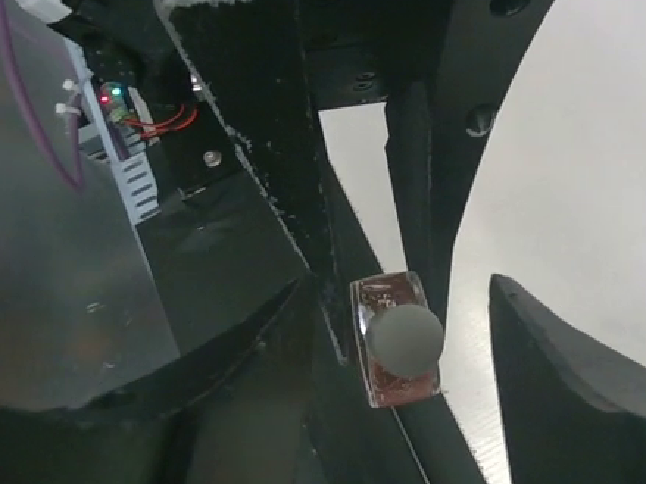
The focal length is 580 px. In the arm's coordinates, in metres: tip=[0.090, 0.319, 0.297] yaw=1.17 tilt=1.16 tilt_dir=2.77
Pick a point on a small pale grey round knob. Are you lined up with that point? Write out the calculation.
Small pale grey round knob: at (403, 334)
Spot straight below the gripper: (403, 291)
Error right in the image ≈ 0.002 m
Error up in the image ≈ -0.013 m
Image right, in the arm's axes = (cos(yaw), sin(yaw)) = (cos(1.17), sin(1.17)) = (0.390, 0.921)
Image up, in the arm's axes = (-sin(yaw), cos(yaw)) = (-0.921, 0.390)
Move = error right × image right + error up × image up = 0.002 × (0.390, 0.921) + (-0.013) × (-0.921, 0.390) = (0.013, -0.003) m
Goal = tip + move = (0.090, 0.319) + (0.013, -0.003) = (0.103, 0.316) m
Length of the move = √(0.013² + (-0.003)²) = 0.013 m
Lined up (within 0.02 m)? 0.013 < 0.02, so yes
